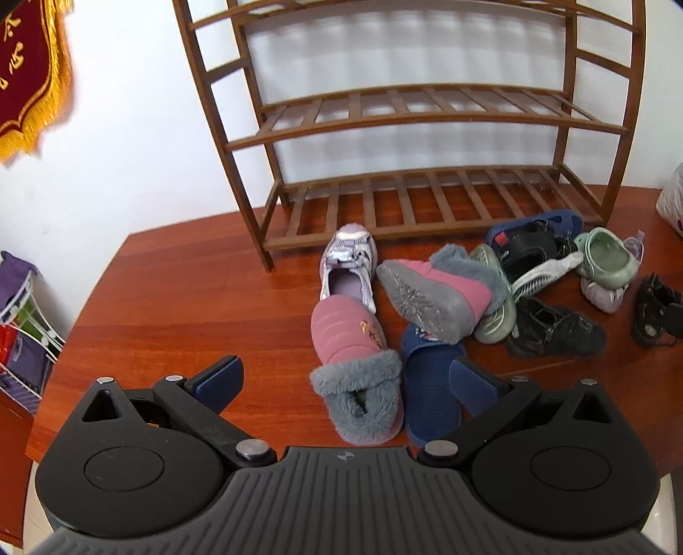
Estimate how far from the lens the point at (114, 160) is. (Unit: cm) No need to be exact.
Roughly 62 cm

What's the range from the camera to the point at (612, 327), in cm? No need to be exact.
Roughly 38 cm

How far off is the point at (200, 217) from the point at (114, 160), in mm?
Roughly 301 mm

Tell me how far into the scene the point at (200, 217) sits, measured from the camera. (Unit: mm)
Roughly 767 mm

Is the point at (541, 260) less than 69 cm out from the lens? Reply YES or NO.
YES

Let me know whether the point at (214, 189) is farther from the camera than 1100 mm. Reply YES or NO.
NO

